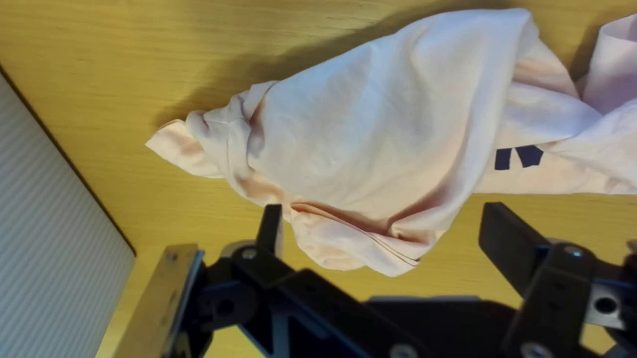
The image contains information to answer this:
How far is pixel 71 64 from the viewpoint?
0.817 feet

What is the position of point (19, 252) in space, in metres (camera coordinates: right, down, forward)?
(-0.196, 0.047, 0.239)

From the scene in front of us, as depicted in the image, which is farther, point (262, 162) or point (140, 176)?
point (140, 176)

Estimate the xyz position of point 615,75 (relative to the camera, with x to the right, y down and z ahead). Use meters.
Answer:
(0.167, -0.059, 0.206)

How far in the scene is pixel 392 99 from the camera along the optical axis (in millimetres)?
215

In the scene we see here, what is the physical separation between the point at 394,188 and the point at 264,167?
0.088m

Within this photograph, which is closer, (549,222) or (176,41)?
(176,41)

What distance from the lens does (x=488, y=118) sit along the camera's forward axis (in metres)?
0.203

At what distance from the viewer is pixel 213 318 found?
10.6 centimetres

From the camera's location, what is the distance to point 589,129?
20.5 cm

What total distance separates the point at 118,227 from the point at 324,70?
0.845 ft

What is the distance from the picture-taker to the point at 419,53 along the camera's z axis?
0.200 meters

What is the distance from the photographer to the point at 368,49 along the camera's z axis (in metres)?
0.212

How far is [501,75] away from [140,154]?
26.2cm

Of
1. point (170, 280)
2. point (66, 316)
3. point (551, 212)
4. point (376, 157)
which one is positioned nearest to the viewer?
point (170, 280)

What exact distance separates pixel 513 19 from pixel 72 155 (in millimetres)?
326

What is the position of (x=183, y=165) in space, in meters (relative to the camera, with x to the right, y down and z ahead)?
(-0.105, -0.011, 0.281)

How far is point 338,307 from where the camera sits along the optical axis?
3.28 inches

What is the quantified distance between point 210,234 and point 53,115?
0.517ft

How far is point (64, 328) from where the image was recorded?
264mm

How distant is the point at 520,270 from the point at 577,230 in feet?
0.838

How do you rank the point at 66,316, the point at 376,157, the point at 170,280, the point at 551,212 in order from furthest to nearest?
the point at 551,212 → the point at 66,316 → the point at 376,157 → the point at 170,280

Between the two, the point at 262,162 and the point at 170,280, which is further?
the point at 262,162
